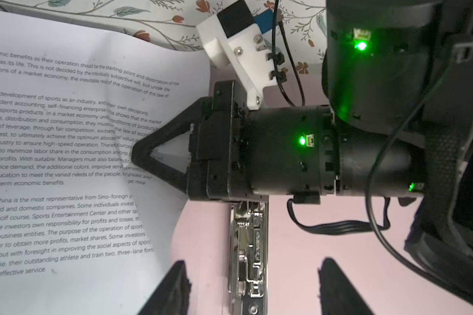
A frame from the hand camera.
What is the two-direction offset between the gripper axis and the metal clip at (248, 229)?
left 2 mm, down 90 mm
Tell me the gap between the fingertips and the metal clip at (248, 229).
136 mm
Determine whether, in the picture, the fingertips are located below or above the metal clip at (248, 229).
below
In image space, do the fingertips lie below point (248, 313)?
no
